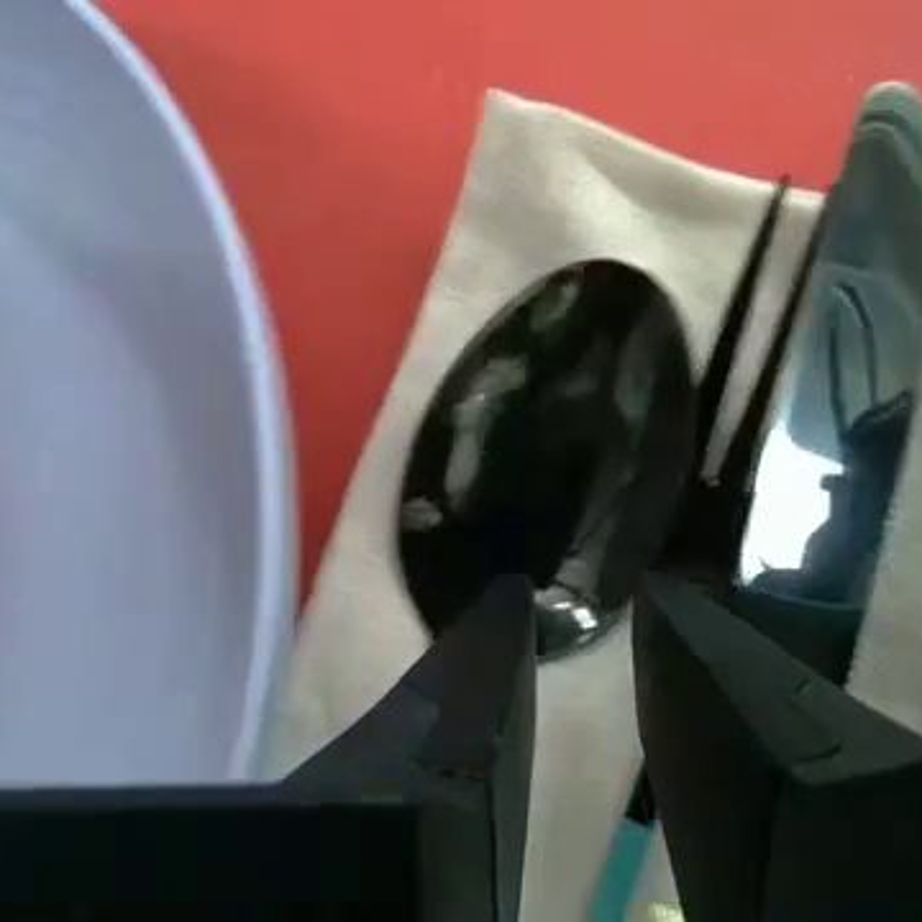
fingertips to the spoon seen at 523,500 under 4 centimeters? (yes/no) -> Yes
